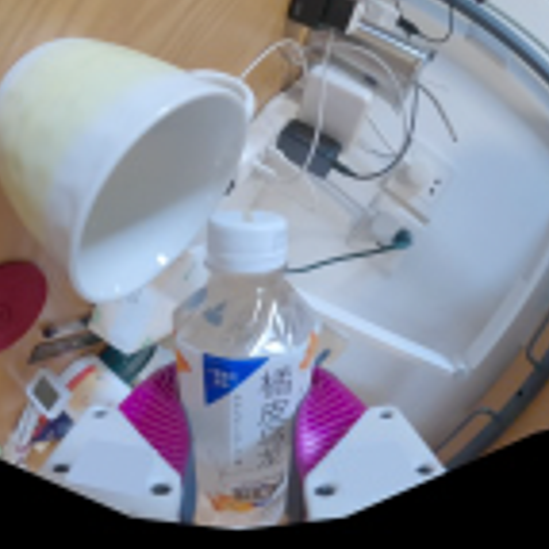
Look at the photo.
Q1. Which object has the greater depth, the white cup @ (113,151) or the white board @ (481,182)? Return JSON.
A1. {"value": "white board"}

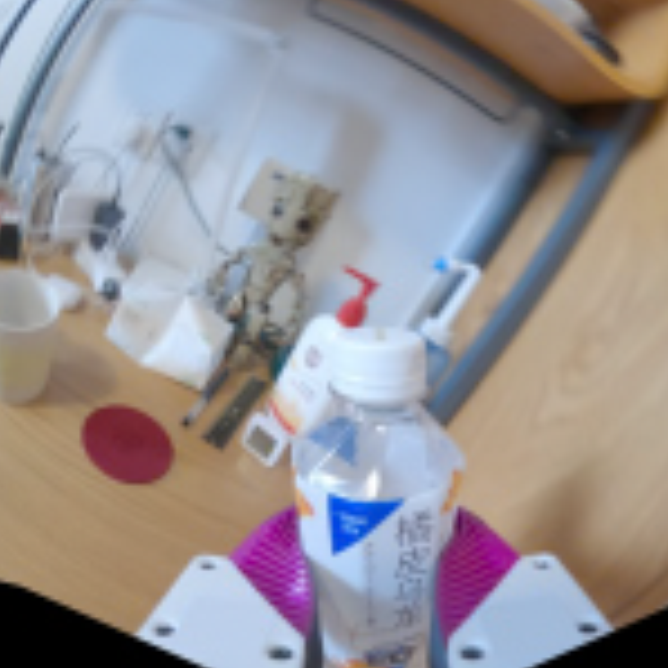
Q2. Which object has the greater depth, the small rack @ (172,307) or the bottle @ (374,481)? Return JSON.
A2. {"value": "small rack"}

